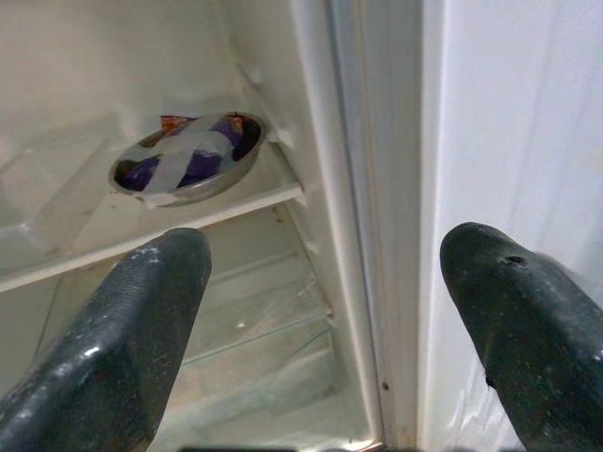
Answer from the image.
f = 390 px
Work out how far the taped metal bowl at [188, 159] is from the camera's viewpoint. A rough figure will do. 39 centimeters.
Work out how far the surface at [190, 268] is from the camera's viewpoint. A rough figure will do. 8 centimeters.
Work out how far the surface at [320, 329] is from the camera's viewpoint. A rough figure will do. 51 centimeters.
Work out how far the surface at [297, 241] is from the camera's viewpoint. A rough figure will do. 58 centimeters.
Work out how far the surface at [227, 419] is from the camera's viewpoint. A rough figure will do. 59 centimeters.
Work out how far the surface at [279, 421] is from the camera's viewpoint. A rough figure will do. 59 centimeters.
